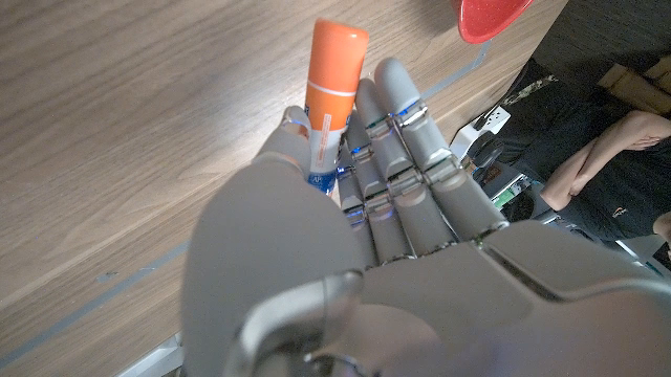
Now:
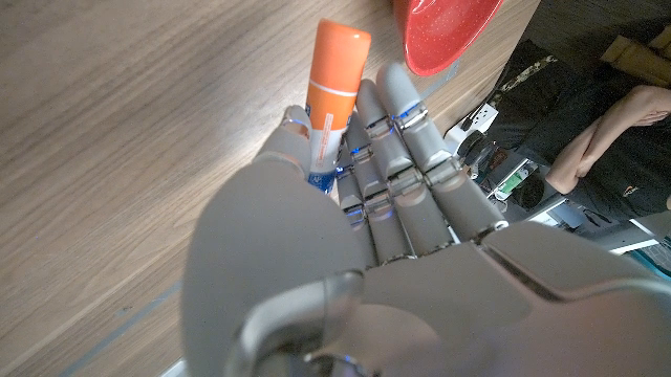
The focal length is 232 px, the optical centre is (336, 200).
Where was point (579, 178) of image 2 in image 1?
[572, 196]
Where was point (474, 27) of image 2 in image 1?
[521, 0]
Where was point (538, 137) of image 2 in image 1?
[535, 153]
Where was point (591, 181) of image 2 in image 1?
[584, 200]
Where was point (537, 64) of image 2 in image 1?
[539, 82]
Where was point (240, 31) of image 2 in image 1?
out of view
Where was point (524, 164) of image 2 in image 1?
[518, 180]
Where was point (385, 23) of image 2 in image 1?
out of view
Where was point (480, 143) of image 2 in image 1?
[492, 144]
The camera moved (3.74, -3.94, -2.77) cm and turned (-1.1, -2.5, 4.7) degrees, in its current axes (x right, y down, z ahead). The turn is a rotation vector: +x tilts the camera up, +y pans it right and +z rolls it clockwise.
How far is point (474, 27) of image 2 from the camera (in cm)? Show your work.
In image 1: (521, 0)
Lens distortion: small, but non-square pixels can throw off triangulation
Estimated depth ≈ 27.0 cm
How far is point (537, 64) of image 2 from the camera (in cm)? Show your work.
In image 1: (539, 82)
Lens distortion: small, but non-square pixels can throw off triangulation
Estimated depth ≈ 114.1 cm
